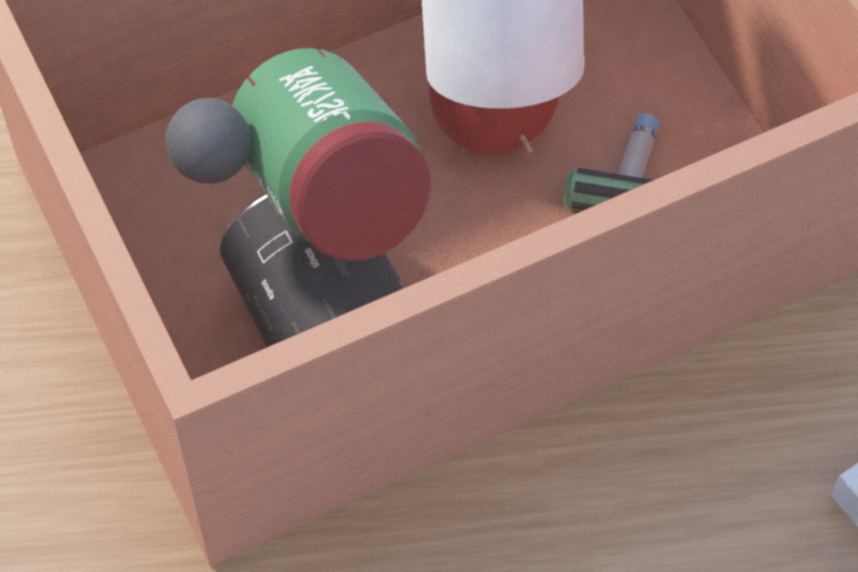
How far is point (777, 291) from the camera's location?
3.700ft

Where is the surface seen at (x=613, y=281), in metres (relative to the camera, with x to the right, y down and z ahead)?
(0.085, -0.002, 1.023)

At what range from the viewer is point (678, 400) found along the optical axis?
1.124m

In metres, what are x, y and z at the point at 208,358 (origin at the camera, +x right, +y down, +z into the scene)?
(-0.112, 0.037, 1.133)

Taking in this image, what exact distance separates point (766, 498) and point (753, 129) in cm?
21.4

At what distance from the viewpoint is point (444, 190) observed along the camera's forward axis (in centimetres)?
118.0

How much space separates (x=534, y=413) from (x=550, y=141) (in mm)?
164

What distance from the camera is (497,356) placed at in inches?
40.67

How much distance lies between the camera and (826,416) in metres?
1.120

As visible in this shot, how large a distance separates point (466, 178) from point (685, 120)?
12.4cm

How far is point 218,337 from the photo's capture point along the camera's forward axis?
1.139 m

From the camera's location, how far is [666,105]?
1.205 meters

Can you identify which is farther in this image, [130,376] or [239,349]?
[239,349]

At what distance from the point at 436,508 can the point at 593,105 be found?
0.250 meters

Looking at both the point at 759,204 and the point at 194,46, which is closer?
the point at 759,204

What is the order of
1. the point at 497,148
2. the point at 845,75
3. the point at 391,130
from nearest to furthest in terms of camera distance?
the point at 391,130
the point at 845,75
the point at 497,148

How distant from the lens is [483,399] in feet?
3.503
